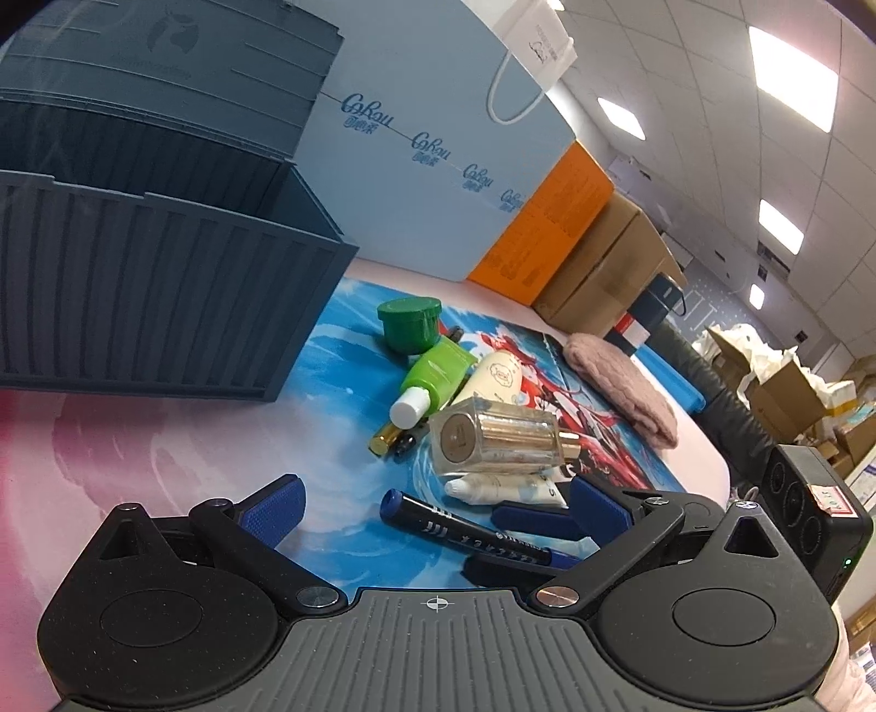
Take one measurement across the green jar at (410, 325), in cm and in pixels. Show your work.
True size ≈ 4.1 cm
Opposite edges: (382, 331), (439, 320)
Size in the image = √((439 - 382)² + (331 - 320)²) = 58 px
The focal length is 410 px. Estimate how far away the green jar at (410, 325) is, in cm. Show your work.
Depth = focal length × true size / size in the image = 410 × 4.1 / 58 = 29.0 cm
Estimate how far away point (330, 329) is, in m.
0.278
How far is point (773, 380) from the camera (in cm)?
138.8
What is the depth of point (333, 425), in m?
0.211
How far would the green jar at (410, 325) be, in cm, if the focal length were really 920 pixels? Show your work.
Depth = focal length × true size / size in the image = 920 × 4.1 / 58 = 65.0 cm
